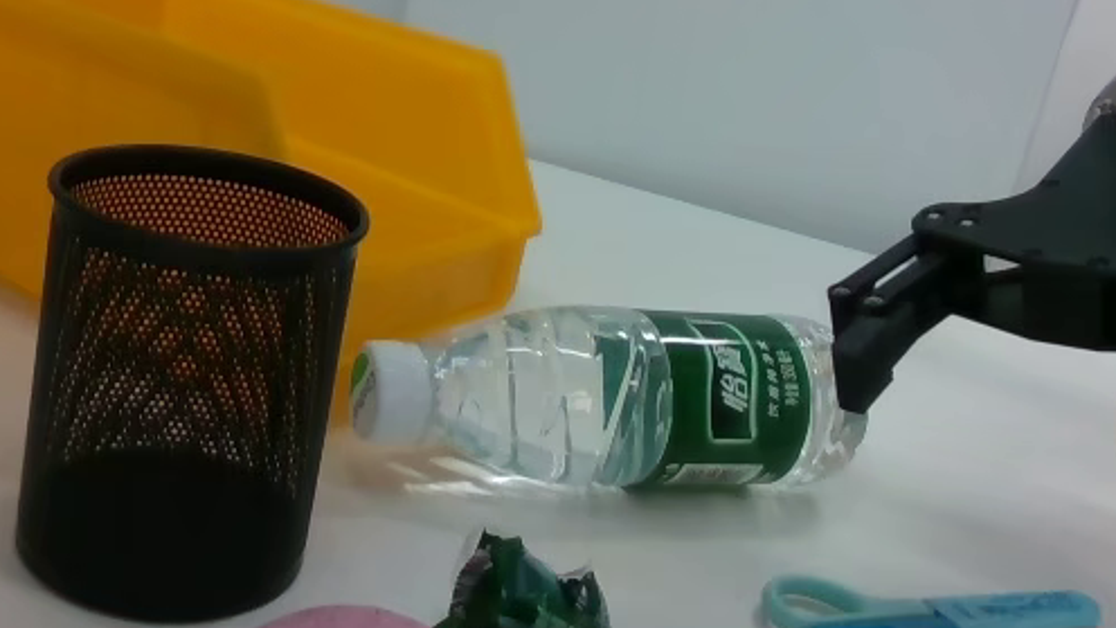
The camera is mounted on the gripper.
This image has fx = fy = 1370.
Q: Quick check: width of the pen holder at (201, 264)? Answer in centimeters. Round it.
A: approximately 8 centimeters
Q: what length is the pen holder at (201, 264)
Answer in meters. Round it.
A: approximately 0.13 meters
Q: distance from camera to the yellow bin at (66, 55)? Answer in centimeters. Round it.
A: approximately 49 centimeters
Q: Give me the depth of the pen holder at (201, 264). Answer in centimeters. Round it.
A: approximately 33 centimeters
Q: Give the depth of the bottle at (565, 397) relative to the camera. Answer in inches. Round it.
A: approximately 17 inches
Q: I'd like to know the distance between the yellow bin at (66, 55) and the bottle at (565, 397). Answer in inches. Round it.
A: approximately 8 inches
